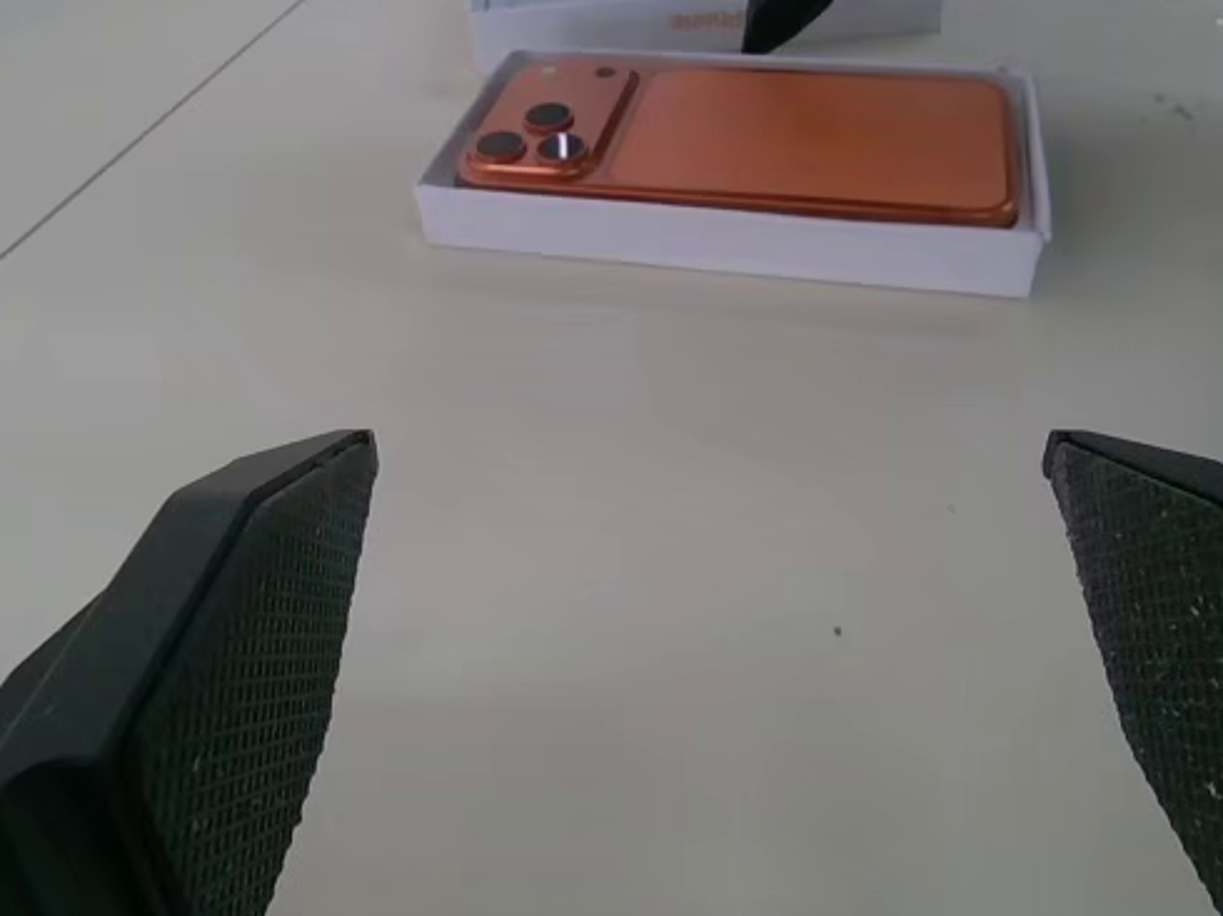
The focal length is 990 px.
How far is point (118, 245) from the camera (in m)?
0.310
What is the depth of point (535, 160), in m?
0.283
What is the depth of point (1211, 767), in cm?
7.6
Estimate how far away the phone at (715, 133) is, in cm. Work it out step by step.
Real size ≈ 15.6 cm
Edge pixels: (482, 118), (1015, 153)
Size in pixels = √((1015 - 482)² + (153 - 118)²) = 534 px
Depth = focal length × real size / size in pixels = 990 × 15.6 / 534 = 28.9 cm
